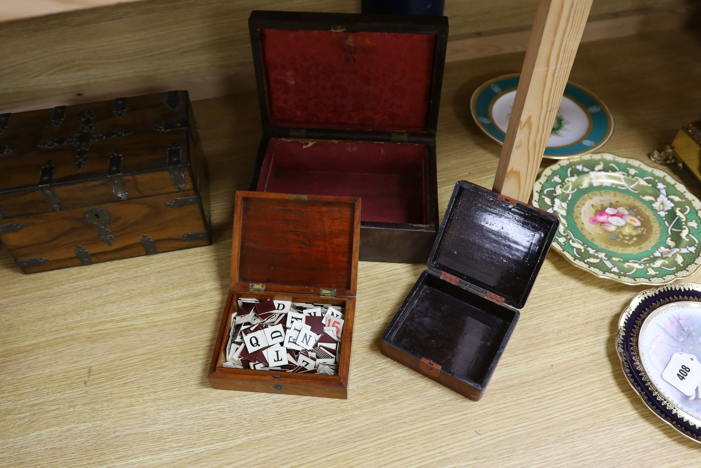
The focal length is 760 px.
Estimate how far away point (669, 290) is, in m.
0.98
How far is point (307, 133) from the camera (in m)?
1.10
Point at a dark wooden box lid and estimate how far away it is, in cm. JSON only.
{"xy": [348, 71], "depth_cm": 105.7}
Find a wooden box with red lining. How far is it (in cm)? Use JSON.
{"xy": [354, 118], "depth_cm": 110.7}
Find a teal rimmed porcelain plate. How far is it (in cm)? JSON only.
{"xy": [567, 126], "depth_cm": 117.4}
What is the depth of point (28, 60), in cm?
111.3
